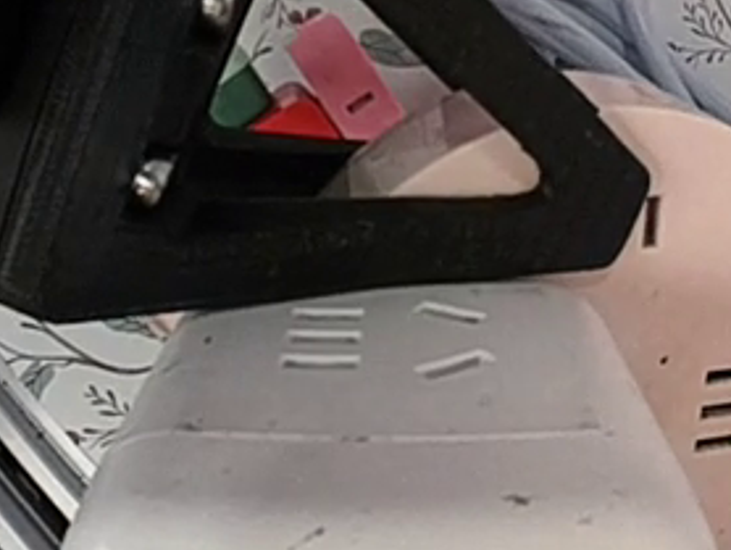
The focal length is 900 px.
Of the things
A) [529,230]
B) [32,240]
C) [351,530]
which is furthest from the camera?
[529,230]

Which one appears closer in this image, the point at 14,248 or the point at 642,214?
the point at 14,248

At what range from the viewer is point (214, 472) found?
0.243ft

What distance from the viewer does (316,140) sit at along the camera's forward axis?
0.151 meters

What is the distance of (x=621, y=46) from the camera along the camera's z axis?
0.834ft

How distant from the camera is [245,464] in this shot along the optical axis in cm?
7.5

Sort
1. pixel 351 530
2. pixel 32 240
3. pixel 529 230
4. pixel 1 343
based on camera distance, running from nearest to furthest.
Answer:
pixel 351 530
pixel 32 240
pixel 529 230
pixel 1 343

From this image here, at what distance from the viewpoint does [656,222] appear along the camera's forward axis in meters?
0.124

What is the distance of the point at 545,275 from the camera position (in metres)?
0.119

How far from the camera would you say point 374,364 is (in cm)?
9.3

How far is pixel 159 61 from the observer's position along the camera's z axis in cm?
8.9

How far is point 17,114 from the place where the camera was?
8.8 cm

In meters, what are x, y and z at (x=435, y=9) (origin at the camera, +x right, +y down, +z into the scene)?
(0.008, -0.031, 0.100)

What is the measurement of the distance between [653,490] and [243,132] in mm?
101

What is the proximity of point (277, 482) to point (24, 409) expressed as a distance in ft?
0.897

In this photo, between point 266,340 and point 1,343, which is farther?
point 1,343

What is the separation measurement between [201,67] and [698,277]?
7.9 cm

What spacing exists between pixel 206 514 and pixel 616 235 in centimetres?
7.3

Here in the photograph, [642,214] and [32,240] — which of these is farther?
[642,214]

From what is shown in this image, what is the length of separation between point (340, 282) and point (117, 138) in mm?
35

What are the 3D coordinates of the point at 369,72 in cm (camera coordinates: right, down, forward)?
(0.1, -5.0, 22.0)

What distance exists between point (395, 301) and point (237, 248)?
0.80 inches

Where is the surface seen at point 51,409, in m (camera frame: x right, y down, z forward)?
(-0.114, 0.051, 0.314)
